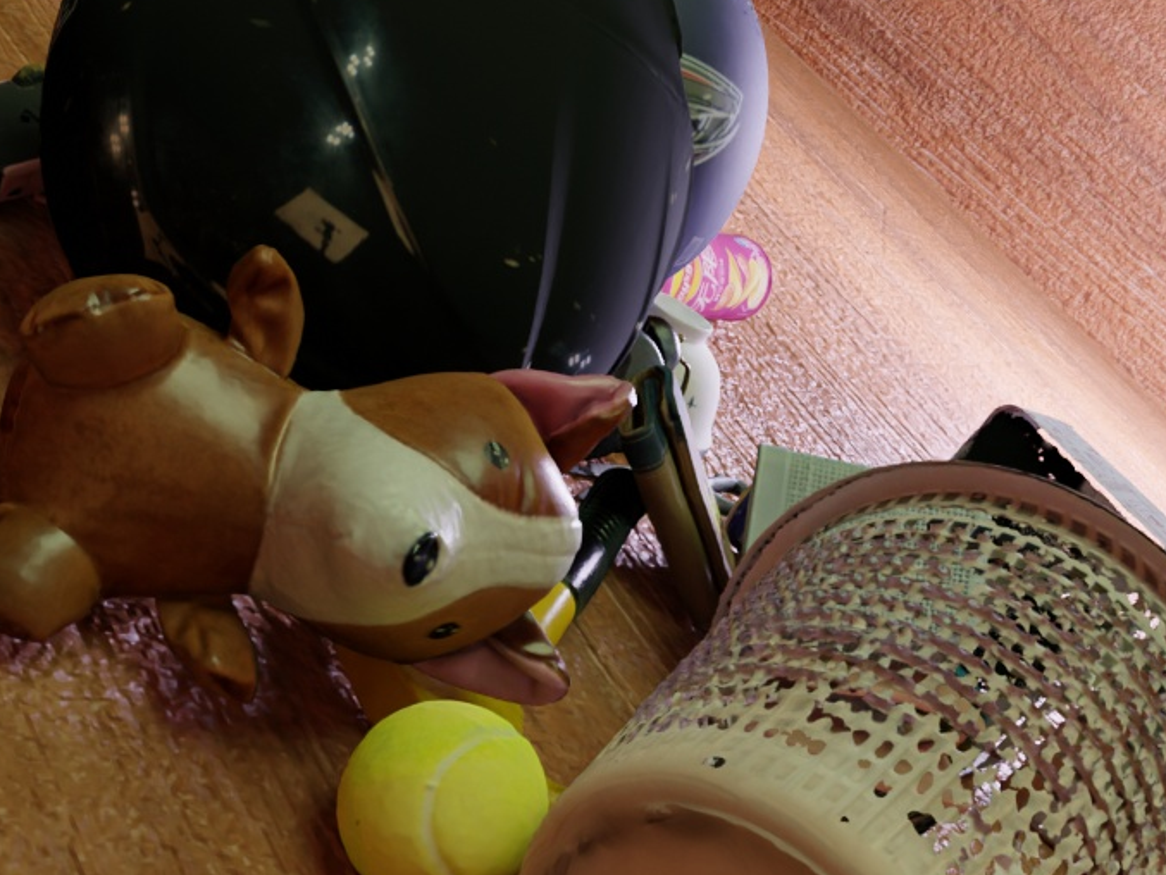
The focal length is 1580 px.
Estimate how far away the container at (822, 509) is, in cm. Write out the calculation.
Opposite edges: (709, 636), (987, 469)
Real span across the view ≈ 15.3 cm
Span in pixels = √((987 − 709)² + (636 − 469)²) = 324 px
Distance from the camera = focal length × real span ÷ span in pixels = 1580 × 15.3 ÷ 324 = 74.6 cm
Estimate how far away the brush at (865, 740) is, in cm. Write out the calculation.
Opposite edges: (663, 690), (1020, 760)
Real span across the view ≈ 16.7 cm
Span in pixels = √((1020 − 663)² + (760 − 690)²) = 364 px
Distance from the camera = focal length × real span ÷ span in pixels = 1580 × 16.7 ÷ 364 = 72.5 cm
